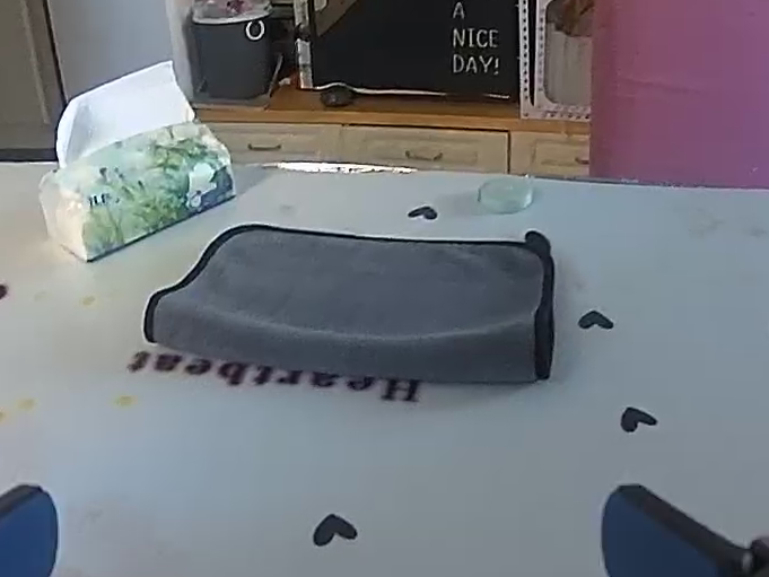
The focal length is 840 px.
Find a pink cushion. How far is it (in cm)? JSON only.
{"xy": [728, 79], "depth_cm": 181.9}
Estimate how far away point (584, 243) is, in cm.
72.7
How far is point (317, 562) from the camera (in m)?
0.45
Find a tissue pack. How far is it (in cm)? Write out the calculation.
Pixel: (139, 181)
Edges: (40, 198), (203, 126)
Size in the image = √((203 − 40)² + (198 − 126)²) = 178 px
Actual size ≈ 17.5 cm
Depth = focal length × actual size ÷ size in the image = 840 × 17.5 ÷ 178 = 82.6 cm
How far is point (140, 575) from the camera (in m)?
0.45
